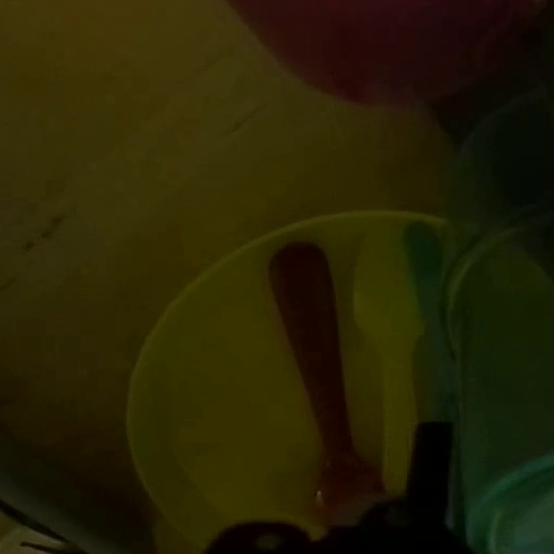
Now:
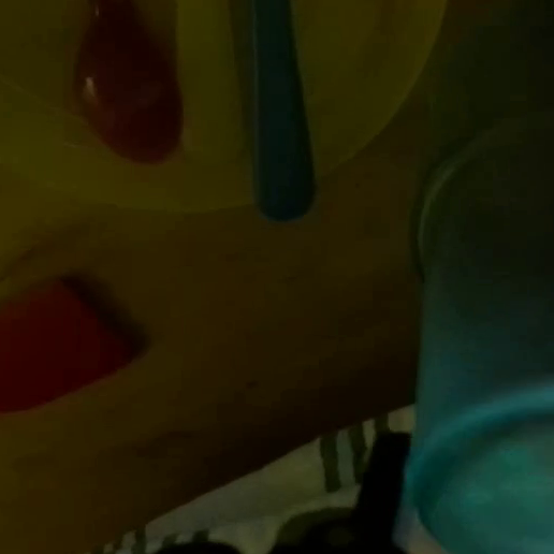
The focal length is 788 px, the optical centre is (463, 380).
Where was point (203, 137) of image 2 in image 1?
hidden
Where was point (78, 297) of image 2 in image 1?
out of view
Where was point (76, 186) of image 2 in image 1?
out of view
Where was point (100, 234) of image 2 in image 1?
out of view
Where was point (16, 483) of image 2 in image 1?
out of view
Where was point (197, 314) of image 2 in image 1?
out of view
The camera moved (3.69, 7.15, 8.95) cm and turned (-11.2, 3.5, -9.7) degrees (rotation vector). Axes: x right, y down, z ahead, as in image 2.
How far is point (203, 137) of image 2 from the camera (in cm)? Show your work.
Same point in image 1: hidden, so can't triangulate
Estimated depth ≈ 28.9 cm
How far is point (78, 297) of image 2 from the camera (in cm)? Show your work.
Same point in image 1: out of view, so can't triangulate
Estimated depth ≈ 33.7 cm
